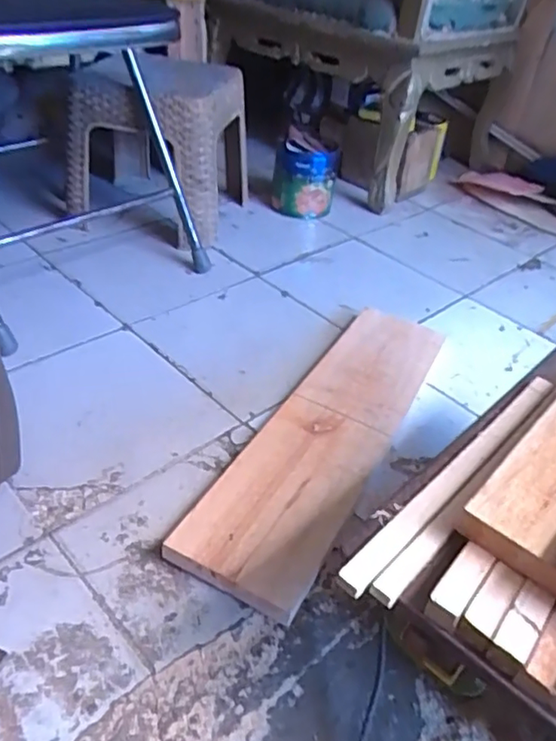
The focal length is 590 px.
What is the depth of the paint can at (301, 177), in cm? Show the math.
Edge pixels: (308, 132), (292, 217)
Real size ≈ 20.3 cm
Size in the image = √((308 − 292)² + (217 − 132)²) = 86 px
Distance from the camera = focal length × real size / size in the image = 590 × 20.3 / 86 = 139.3 cm
